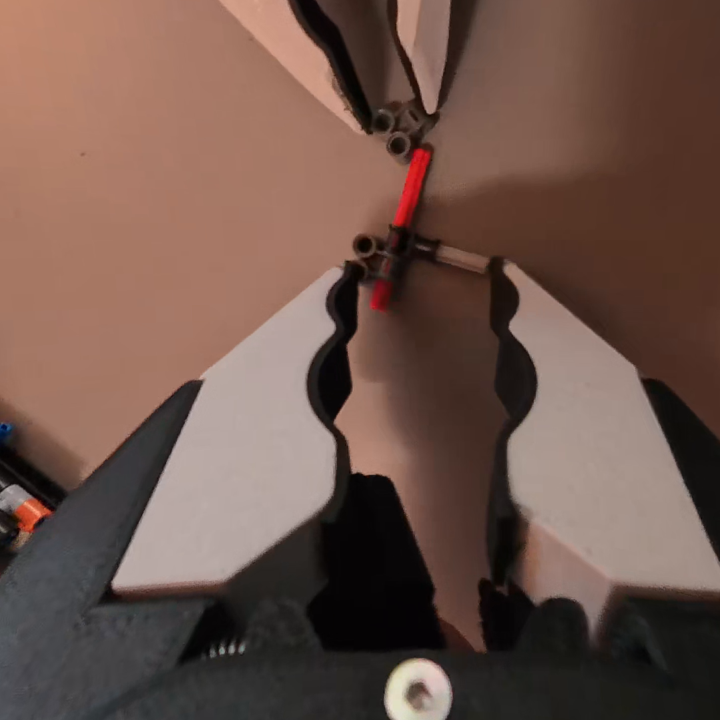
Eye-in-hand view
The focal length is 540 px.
Operator: Say the depth of the surface at (87, 137). [centimeters]
Robot: 18.8 centimetres
Operator: Need depth of the surface at (700, 334) from the camera. [centimeters]
Robot: 13.6 centimetres
Operator: At what distance from the camera does the surface at (626, 606) appear, in centimeters?
Robot: 6.0 centimetres
Operator: depth from camera for the surface at (464, 165)
[centimeters]
Robot: 15.0 centimetres
Operator: Calculate the distance from the surface at (700, 334) to the surface at (626, 606). [centimeters]
Robot: 10.4 centimetres
Operator: Which one's nearer, the surface at (231, 440) or the surface at (362, 307)?
Robot: the surface at (231, 440)
Operator: How far off is the surface at (689, 152) from whoever took this picture, in centimeters?
Robot: 13.0 centimetres
